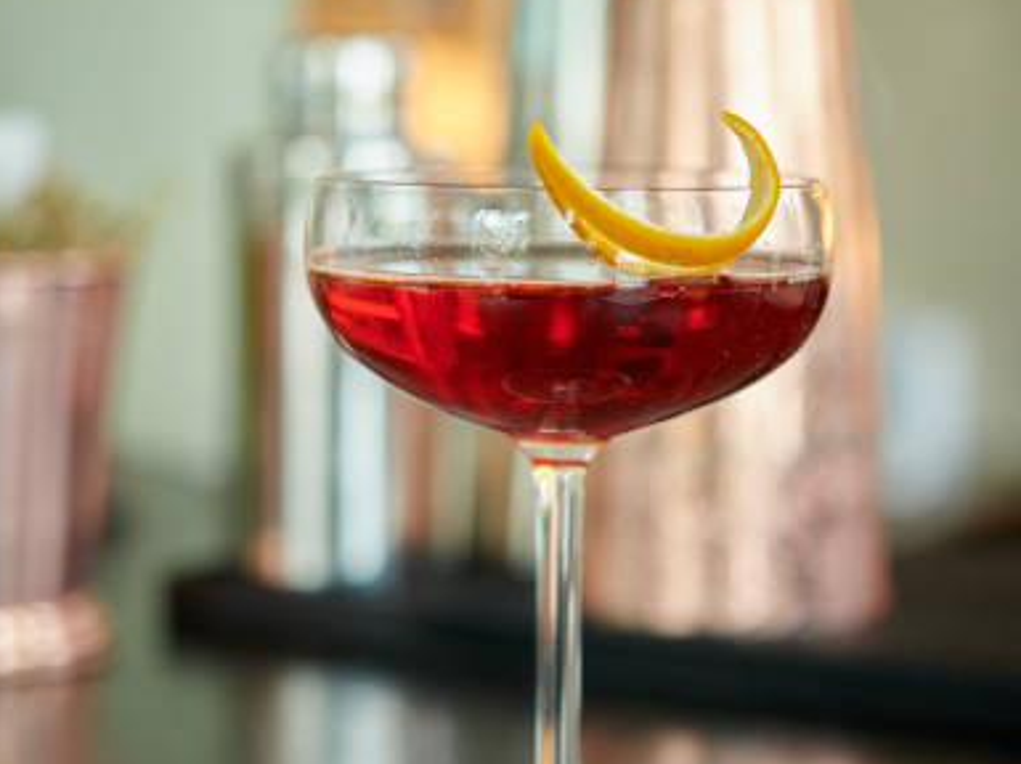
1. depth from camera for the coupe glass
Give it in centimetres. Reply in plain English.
About 58.2cm from the camera.
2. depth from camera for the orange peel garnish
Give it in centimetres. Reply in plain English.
About 56.2cm from the camera.
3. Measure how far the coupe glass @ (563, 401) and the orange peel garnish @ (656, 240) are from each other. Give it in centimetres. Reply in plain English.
Estimated: 3.9cm.
